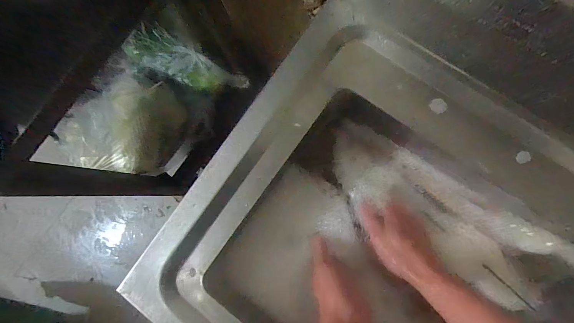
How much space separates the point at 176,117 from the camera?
970 mm

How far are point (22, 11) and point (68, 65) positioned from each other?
0.423 feet

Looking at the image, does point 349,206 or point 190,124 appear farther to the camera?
point 190,124

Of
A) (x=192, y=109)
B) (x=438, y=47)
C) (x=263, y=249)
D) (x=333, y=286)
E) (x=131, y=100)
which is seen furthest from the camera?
(x=192, y=109)

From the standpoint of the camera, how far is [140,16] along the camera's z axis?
2.616 feet

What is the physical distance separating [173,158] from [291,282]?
0.718 metres

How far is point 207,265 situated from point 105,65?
71.6cm

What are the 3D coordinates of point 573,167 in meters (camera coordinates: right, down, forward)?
(0.348, 0.007, 0.353)

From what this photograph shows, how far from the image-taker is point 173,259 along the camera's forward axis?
1.198ft

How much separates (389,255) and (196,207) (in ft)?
0.873

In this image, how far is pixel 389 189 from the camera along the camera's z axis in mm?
459

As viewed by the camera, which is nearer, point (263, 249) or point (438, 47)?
point (438, 47)

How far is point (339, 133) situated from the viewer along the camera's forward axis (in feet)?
1.578

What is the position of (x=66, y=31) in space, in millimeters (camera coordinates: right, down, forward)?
(-543, -319, 716)

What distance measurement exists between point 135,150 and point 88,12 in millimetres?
372

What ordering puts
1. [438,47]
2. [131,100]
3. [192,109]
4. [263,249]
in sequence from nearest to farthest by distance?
[438,47], [263,249], [131,100], [192,109]

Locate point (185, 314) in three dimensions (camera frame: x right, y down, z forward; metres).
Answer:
(-0.127, 0.191, 0.363)

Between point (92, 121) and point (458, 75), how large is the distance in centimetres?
75.1

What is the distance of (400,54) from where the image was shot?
1.212 feet

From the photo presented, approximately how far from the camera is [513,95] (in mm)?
331

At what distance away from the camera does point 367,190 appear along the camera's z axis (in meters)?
0.457

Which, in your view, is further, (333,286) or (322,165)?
(322,165)

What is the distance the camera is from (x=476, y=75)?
338 millimetres
